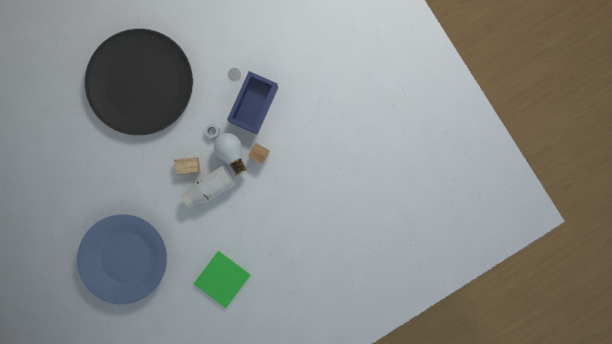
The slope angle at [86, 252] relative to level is 27 degrees.
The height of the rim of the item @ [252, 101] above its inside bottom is 2.8 centimetres.
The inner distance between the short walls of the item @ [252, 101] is 8.7 centimetres.
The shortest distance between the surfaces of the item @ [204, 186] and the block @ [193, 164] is 1.4 centimetres.
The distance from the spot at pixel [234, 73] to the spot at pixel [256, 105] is 7.9 centimetres.
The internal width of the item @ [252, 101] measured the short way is 4.5 centimetres.
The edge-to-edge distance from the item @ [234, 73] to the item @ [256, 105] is 1.8 centimetres.
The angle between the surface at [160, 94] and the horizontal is 0 degrees.
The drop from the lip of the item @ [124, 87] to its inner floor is 1.7 centimetres.
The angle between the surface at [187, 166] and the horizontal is 0 degrees.
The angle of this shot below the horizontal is 88 degrees.
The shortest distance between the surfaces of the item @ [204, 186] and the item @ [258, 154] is 5.0 centimetres.
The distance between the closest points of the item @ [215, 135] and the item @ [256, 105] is 2.3 centimetres.
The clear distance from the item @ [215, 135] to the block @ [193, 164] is 4.5 centimetres.
